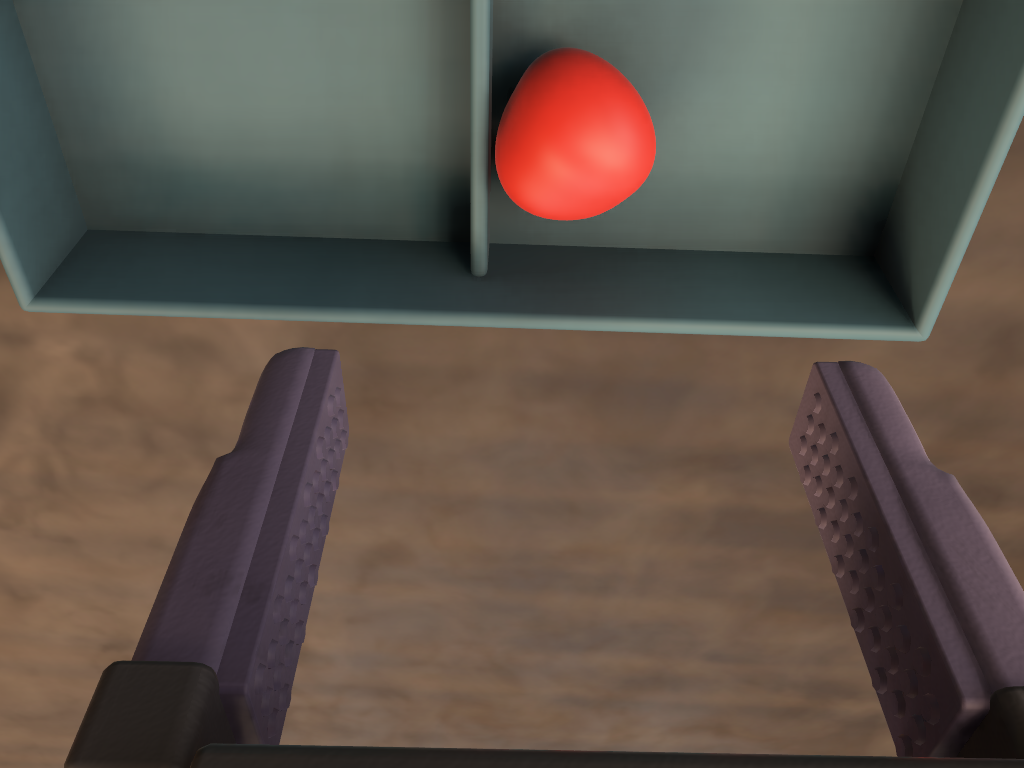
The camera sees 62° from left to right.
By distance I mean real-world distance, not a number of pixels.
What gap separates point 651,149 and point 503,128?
0.127ft

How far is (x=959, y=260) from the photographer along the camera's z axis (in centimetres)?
22.6

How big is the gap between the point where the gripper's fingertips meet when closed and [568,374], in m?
0.188

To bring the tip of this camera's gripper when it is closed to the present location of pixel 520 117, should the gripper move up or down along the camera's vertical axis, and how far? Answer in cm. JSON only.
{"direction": "up", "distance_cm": 6.8}

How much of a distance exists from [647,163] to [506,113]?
0.129 ft

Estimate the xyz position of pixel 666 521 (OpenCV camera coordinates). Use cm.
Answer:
(6.7, 6.0, 37.0)

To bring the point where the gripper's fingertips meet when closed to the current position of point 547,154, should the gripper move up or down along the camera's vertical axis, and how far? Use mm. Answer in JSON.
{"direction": "up", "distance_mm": 58}

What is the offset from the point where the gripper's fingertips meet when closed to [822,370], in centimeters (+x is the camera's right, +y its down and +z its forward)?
(3.5, -0.4, -0.7)

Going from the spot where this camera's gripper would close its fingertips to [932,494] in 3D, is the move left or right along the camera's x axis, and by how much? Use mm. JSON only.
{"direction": "right", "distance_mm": 42}

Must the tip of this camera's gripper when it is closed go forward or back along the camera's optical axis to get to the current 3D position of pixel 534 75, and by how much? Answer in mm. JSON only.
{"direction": "forward", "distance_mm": 82}

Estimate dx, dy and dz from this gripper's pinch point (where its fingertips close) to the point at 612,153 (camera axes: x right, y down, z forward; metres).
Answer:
(0.015, -0.058, 0.078)

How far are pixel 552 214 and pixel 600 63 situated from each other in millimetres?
39

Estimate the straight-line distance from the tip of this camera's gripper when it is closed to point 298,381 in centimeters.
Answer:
4.1

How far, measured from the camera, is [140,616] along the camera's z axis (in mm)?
421

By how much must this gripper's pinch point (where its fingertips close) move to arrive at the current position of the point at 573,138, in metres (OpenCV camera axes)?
(0.006, -0.061, 0.076)

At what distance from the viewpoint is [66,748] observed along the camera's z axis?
509 mm

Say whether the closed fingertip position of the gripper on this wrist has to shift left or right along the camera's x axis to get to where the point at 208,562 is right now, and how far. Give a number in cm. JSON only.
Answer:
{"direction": "left", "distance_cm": 4.2}

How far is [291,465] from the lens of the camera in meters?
0.105

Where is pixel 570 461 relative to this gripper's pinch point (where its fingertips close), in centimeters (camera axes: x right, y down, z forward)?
(1.5, 3.0, 21.7)

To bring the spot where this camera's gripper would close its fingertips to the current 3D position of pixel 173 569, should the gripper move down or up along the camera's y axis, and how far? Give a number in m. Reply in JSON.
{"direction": "down", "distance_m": 0.018}
